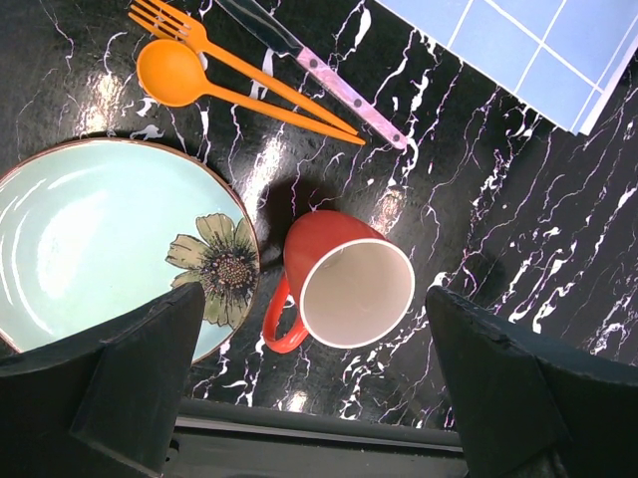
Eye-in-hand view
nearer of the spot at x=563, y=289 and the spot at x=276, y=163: the spot at x=276, y=163
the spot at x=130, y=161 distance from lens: 26.5 centimetres
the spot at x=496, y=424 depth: 9.2 centimetres
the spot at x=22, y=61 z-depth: 24.4 centimetres
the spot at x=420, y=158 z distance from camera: 34.9 centimetres
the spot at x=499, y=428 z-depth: 9.1 centimetres
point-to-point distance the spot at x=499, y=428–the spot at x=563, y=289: 45.7 centimetres
